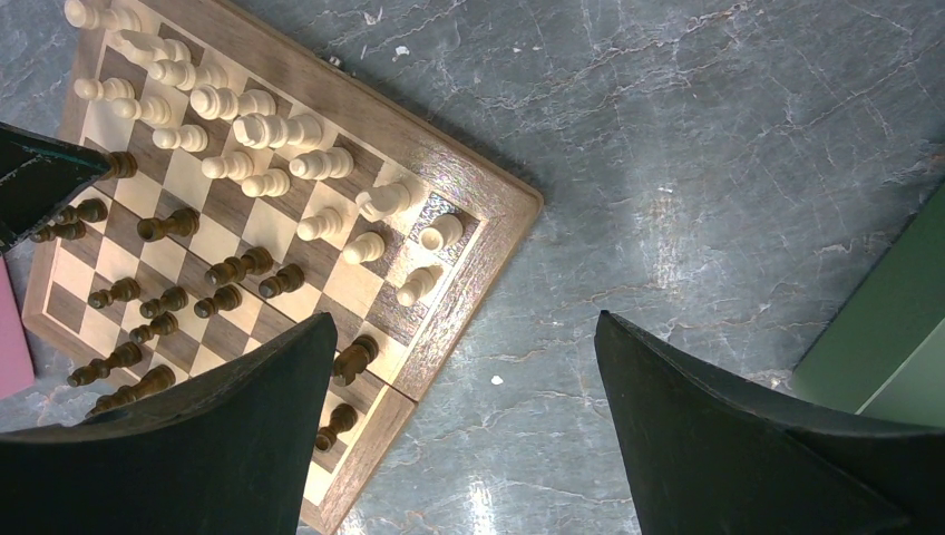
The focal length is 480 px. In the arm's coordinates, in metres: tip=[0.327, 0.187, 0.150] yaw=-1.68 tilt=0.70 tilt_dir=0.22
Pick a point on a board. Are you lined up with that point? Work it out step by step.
Board: at (405, 153)
Going straight down, the gripper lands at: (526, 246)
Offset right in the picture ~ -0.062 m
Offset up in the picture ~ 0.054 m
Picture right, in the arm's axes = (cos(yaw), sin(yaw)) = (cos(-1.68), sin(-1.68)) = (-0.109, -0.994)
Picture up, in the arm's axes = (-sin(yaw), cos(yaw)) = (0.994, -0.109)
Move = offset right * picture right + offset up * picture up = -0.062 * (-0.109, -0.994) + 0.054 * (0.994, -0.109) = (0.060, 0.056) m
Goal = tip + move = (0.327, 0.187) + (0.060, 0.056) = (0.387, 0.243) m
Length of the move = sqrt(0.060**2 + 0.056**2) = 0.082 m
Lined up (within 0.02 m)? 0.082 >= 0.02, so no
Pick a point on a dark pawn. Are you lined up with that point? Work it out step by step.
Dark pawn: at (182, 225)
Going straight down, the gripper lands at: (526, 246)
Offset right in the picture ~ -0.205 m
Offset up in the picture ~ 0.012 m
Picture right, in the arm's axes = (cos(yaw), sin(yaw)) = (cos(-1.68), sin(-1.68)) = (-0.109, -0.994)
Picture up, in the arm's axes = (-sin(yaw), cos(yaw)) = (0.994, -0.109)
Move = offset right * picture right + offset up * picture up = -0.205 * (-0.109, -0.994) + 0.012 * (0.994, -0.109) = (0.034, 0.202) m
Goal = tip + move = (0.327, 0.187) + (0.034, 0.202) = (0.361, 0.389) m
Length of the move = sqrt(0.034**2 + 0.202**2) = 0.205 m
Lined up (within 0.02 m)? 0.205 >= 0.02, so no
